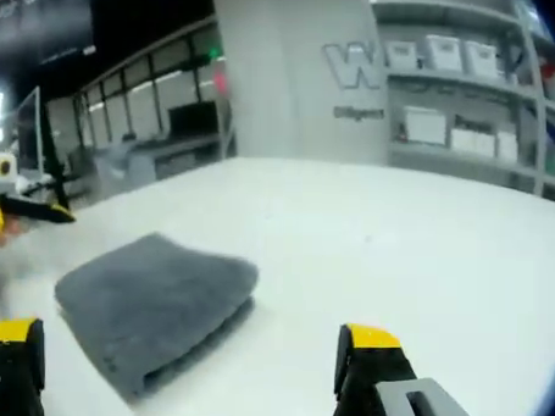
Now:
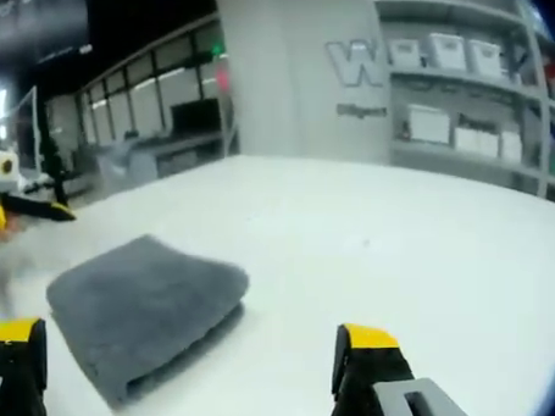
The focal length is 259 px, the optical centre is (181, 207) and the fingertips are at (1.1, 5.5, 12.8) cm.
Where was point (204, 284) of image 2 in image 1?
[217, 280]
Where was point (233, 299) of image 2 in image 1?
[244, 293]
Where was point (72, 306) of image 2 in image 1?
[83, 303]
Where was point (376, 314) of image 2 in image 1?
[379, 306]
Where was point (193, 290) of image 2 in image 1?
[207, 285]
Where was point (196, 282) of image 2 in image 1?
[209, 277]
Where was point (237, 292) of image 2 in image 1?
[247, 286]
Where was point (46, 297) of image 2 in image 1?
[55, 295]
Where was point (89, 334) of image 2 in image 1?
[104, 330]
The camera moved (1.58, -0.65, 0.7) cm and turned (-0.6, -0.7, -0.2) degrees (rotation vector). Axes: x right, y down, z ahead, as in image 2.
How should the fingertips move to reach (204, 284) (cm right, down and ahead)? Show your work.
In image 1: (217, 280)
Lens distortion: small
Without the rotation = (217, 280) rotated by (0.6, 0.7, 0.2) degrees = (220, 277)
Shift in x = 220 - 204 = 16 px
Pixels from centre = 220 - 181 = 39 px
Depth = (focal length * move right - pixels from centre * move ahead) / shift = (259 * 1.58 - 39 * 0.7) / 16 = (409.22 - 27.3) / 16 = 381.92 / 16 = 23.9 cm
Right of the camera ≈ 2.2 cm
Down from the camera ≈ 7.4 cm
Offset = (right, down, depth) - fingertips = (2.2, 7.4, 23.9) - (1.1, 5.5, 12.8) = (1.1, 1.9, 11.1) cm
Between the fingers? no
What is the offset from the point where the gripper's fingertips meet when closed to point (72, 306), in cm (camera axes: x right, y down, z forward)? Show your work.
In image 1: (83, 303)
Lens distortion: too large to triangulate
Estimated depth ≈ 24.4 cm
Right of the camera ≈ -11.6 cm
Down from the camera ≈ 10.6 cm
Offset = (right, down, depth) - fingertips = (-11.6, 10.6, 24.4) - (1.1, 5.5, 12.8) = (-12.7, 5.1, 11.6) cm
Between the fingers? no
